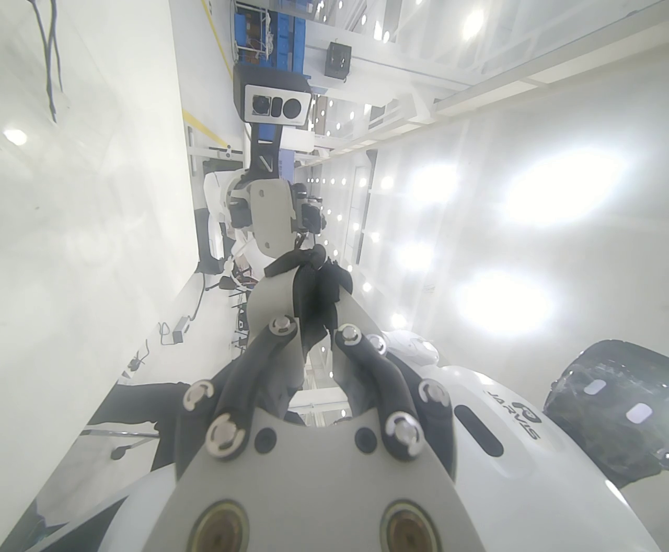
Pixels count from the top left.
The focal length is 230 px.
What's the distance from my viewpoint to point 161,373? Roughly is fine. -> 192 cm.
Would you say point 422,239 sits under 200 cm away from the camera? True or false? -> false
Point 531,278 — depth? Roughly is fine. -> Around 345 cm.
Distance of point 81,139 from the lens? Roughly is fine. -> Around 25 cm.
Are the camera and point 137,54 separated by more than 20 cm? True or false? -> true
